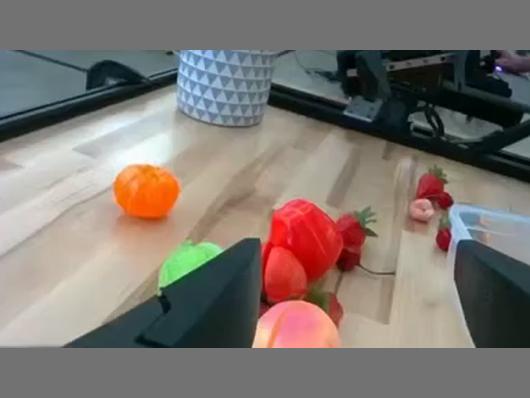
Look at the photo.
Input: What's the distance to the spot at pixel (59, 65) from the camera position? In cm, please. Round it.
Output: Roughly 336 cm.
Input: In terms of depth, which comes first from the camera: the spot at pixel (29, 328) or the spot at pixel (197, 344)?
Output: The spot at pixel (197, 344).
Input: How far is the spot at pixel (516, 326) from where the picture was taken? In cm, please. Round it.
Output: Roughly 8 cm.
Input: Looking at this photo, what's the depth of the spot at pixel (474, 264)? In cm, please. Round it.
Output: Roughly 9 cm.
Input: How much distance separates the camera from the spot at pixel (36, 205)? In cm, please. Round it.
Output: Roughly 40 cm.
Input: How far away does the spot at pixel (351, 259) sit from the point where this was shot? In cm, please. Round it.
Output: Roughly 38 cm.
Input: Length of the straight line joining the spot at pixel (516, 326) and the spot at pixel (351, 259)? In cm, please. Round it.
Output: Roughly 31 cm.
